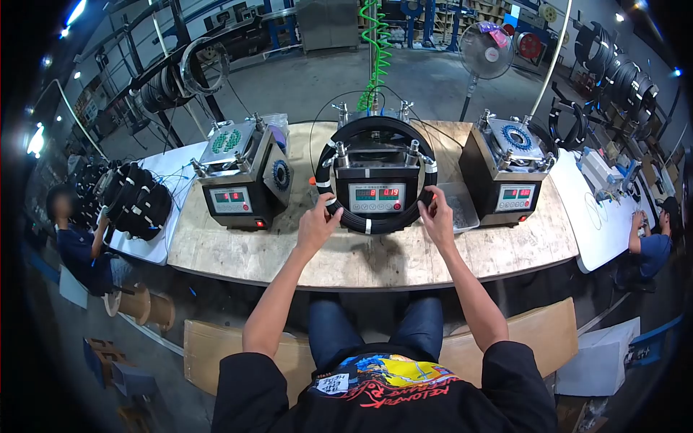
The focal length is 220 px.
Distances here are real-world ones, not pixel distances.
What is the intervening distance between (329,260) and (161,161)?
138.8 centimetres

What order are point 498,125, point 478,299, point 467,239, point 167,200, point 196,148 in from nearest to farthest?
point 478,299 < point 498,125 < point 467,239 < point 167,200 < point 196,148

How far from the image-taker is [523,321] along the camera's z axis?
0.601 meters

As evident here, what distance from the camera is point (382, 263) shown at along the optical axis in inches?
25.49

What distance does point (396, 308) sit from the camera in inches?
49.21

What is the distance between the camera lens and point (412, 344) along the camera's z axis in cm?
52.9

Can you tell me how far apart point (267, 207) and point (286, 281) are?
31.7 centimetres

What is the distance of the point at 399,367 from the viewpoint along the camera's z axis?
0.328m

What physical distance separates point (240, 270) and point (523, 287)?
5.638ft

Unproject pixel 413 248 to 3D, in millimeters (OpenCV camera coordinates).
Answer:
(162, 145, 666)

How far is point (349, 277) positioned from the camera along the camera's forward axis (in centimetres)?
62.7

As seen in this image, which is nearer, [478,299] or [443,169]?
[478,299]

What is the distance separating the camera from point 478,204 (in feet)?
2.085

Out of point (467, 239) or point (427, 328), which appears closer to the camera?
point (427, 328)

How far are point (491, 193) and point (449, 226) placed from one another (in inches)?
8.21

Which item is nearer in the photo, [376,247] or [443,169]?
[376,247]

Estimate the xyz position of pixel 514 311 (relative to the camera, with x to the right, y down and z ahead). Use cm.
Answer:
(115.9, 83.6, 123.2)

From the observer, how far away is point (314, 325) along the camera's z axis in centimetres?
61.9

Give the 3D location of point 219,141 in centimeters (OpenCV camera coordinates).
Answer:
(-44.6, -19.0, 57.4)

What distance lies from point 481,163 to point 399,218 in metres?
0.331

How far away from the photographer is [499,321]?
1.120 feet

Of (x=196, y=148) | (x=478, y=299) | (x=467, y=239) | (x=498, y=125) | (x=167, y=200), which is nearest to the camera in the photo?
(x=478, y=299)

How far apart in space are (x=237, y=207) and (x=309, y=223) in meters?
0.284
